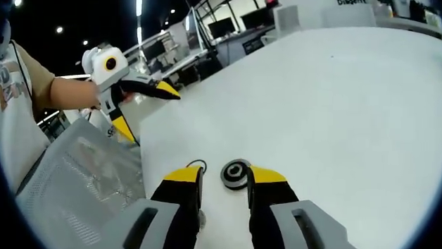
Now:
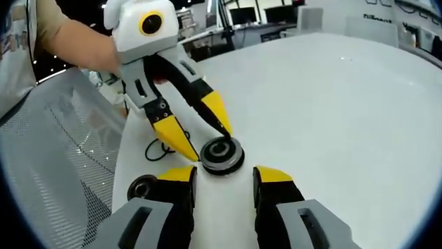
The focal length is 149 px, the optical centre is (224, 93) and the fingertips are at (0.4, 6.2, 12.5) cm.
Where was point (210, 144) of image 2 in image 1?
[227, 167]
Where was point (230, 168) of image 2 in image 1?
[244, 184]
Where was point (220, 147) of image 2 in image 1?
[235, 168]
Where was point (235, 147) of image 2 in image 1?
[246, 167]
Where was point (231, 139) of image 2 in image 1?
[241, 160]
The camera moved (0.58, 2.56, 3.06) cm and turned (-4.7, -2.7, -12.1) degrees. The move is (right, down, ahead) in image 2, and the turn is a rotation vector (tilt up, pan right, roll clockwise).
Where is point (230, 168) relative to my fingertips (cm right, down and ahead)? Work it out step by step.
In image 1: (244, 184)
Lens distortion: too large to triangulate
Estimated depth ≈ 12.2 cm
Right of the camera ≈ 0.5 cm
Down from the camera ≈ 6.7 cm
From the fingertips = (right, down, depth) - fingertips = (0.5, 6.7, 12.2) - (0.4, 6.2, 12.5) = (0.1, 0.5, -0.3) cm
Between the fingers? yes
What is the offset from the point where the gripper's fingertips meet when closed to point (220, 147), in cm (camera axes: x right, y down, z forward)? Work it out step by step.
In image 1: (235, 168)
Lens distortion: small
Corrected for the turn = (235, 168) rotated by (4.7, 2.7, 12.1) degrees = (227, 155)
Shift in y = 155 - 147 = 8 px, too small to triangulate
Estimated depth ≈ 13.9 cm
Right of the camera ≈ -0.4 cm
Down from the camera ≈ 5.2 cm
From the fingertips = (right, down, depth) - fingertips = (-0.4, 5.2, 13.9) - (0.4, 6.2, 12.5) = (-0.8, -1.0, 1.4) cm
Between the fingers? maybe
